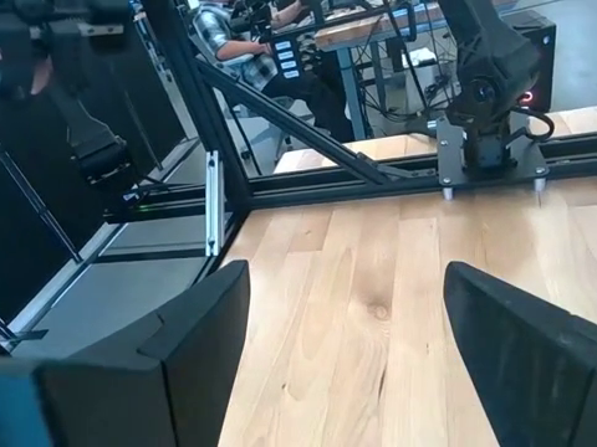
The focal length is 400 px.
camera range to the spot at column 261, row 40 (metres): 2.160
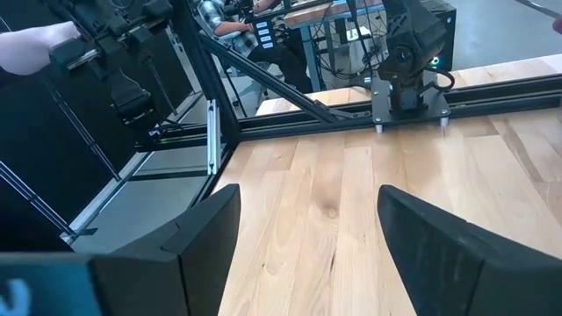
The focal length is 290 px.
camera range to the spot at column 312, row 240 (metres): 0.379
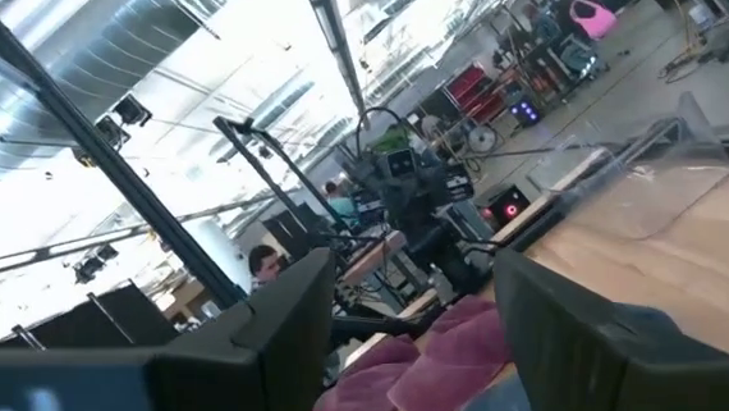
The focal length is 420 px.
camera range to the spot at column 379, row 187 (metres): 0.622
